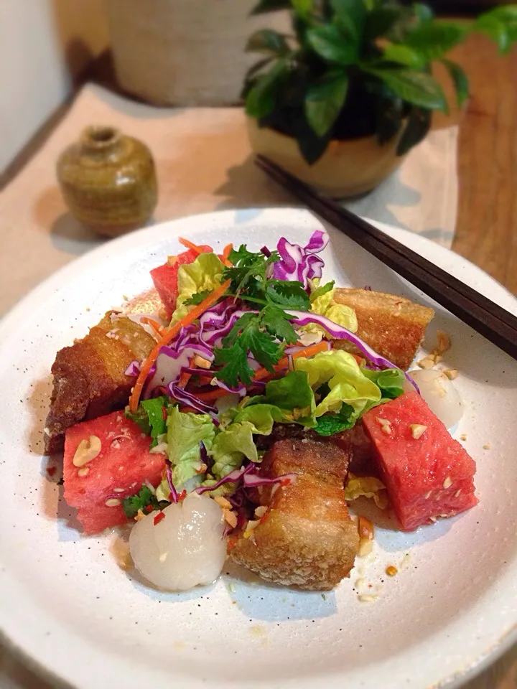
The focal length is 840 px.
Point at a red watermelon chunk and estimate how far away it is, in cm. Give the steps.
Location: (420, 462)
Endpoints: (387, 402), (449, 515)
Span in pixels = sqrt((449 - 387)^2 + (515 - 402)^2) = 129 px
Real span ≈ 5.4 cm
Depth = focal length * real span / span in pixels = 840 * 5.4 / 129 = 35.2 cm
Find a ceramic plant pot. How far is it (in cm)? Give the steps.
Location: (334, 162)
Endpoints: (252, 146), (396, 168)
Span in pixels = sqrt((396 - 252)^2 + (168 - 146)^2) = 146 px
Real span ≈ 9.0 cm
Depth = focal length * real span / span in pixels = 840 * 9.0 / 146 = 51.8 cm
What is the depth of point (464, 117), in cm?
65.6
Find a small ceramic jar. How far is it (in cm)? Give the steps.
Location: (108, 181)
Endpoints: (83, 132), (132, 228)
Span in pixels = sqrt((132 - 83)^2 + (228 - 132)^2) = 108 px
Real span ≈ 6.4 cm
Depth = focal length * real span / span in pixels = 840 * 6.4 / 108 = 49.8 cm
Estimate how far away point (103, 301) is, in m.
0.43
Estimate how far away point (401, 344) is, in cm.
39.6
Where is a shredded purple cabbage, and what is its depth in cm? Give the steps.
Location: (344, 335)
Endpoints: (288, 311), (417, 388)
Span in pixels = sqrt((417 - 288)^2 + (388 - 311)^2) = 150 px
Real span ≈ 6.8 cm
Depth = focal length * real span / span in pixels = 840 * 6.8 / 150 = 38.1 cm
